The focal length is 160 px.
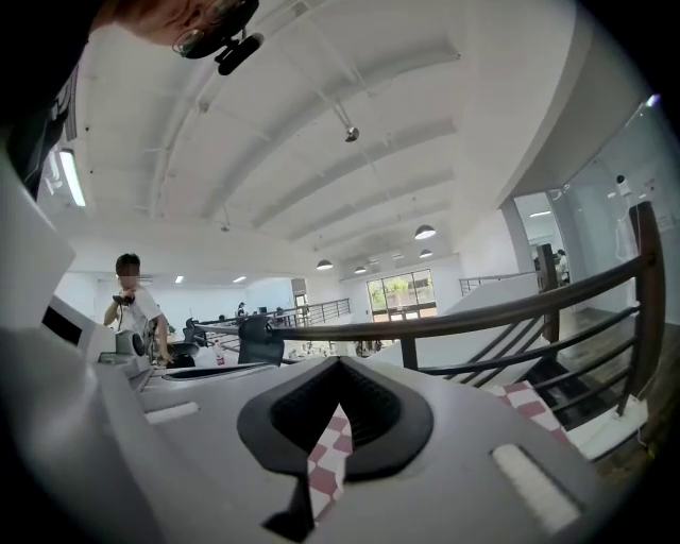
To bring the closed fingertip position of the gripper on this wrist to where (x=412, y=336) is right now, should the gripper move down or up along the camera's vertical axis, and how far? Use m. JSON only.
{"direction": "down", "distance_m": 0.198}

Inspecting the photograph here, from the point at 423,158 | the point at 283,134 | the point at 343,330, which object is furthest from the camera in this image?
the point at 423,158

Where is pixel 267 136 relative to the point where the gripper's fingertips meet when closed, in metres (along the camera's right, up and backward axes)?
(-1.102, 2.096, -1.725)

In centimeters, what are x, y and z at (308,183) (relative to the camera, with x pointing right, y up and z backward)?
(-71.8, 195.8, -316.7)

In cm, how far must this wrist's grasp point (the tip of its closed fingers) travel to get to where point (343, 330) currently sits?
66.4

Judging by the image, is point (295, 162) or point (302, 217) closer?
point (295, 162)

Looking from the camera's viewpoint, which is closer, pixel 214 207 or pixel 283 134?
pixel 283 134

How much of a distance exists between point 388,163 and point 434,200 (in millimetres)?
1934

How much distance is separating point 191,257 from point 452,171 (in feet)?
21.790

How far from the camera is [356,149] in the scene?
2.482m

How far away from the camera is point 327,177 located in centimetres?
305.0

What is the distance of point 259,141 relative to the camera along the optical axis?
188.4cm

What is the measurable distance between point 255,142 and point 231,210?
201.2 centimetres

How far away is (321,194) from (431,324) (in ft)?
12.378

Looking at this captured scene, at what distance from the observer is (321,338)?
2.603 ft

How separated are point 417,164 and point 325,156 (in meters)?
1.943

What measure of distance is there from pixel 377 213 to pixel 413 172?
150.7 cm

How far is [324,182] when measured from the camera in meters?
3.094

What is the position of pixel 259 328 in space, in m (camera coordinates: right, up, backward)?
(-0.499, -0.334, -0.889)

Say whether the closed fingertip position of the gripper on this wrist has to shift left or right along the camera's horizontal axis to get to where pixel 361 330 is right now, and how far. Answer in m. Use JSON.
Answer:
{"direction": "right", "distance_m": 0.095}

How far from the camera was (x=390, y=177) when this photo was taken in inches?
128.86

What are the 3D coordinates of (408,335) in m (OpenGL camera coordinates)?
(0.268, -0.247, -0.599)

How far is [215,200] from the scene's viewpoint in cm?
271.7

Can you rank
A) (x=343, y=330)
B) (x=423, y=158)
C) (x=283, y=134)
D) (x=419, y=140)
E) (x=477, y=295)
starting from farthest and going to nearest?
(x=423, y=158)
(x=419, y=140)
(x=283, y=134)
(x=477, y=295)
(x=343, y=330)

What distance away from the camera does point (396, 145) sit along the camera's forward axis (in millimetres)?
2408

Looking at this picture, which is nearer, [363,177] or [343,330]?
[343,330]

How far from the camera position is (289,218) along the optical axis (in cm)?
423.2
